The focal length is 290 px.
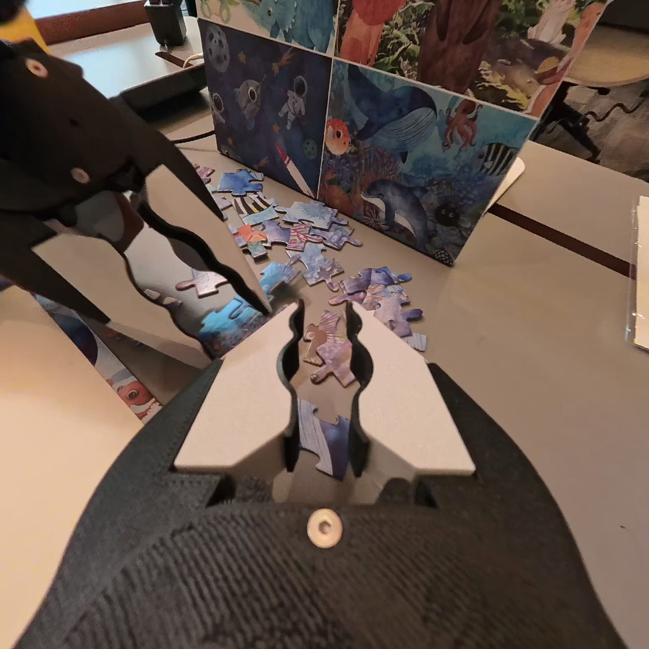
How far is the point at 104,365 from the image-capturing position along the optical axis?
199 millimetres

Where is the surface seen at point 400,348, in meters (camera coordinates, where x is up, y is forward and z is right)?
(-0.009, 0.100, 0.027)

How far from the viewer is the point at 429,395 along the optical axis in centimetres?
8.0

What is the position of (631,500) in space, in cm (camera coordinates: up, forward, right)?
(-10.0, 15.9, 17.5)

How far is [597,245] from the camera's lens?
0.893 feet

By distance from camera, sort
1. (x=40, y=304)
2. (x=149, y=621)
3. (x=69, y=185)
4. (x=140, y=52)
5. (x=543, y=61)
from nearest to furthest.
(x=149, y=621)
(x=69, y=185)
(x=543, y=61)
(x=40, y=304)
(x=140, y=52)

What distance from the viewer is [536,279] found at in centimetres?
24.9

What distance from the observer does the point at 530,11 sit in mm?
150

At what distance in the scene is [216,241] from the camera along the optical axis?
17.1cm

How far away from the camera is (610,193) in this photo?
1.043 ft

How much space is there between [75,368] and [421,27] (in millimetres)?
313

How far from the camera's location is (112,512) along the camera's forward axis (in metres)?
0.055

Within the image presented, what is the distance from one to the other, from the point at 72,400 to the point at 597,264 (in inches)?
16.92

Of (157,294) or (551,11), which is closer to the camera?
(551,11)

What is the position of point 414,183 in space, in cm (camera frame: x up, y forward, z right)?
(11.3, 23.4, 7.3)

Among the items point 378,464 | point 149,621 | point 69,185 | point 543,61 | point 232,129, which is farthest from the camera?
point 232,129

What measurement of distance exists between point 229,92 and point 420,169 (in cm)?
21.1

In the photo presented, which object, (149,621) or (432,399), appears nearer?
(149,621)

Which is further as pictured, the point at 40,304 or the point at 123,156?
the point at 40,304

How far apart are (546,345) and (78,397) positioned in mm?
328

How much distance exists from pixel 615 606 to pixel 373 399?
0.181m

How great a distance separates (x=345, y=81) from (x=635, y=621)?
0.363 meters

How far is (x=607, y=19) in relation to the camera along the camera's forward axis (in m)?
0.158
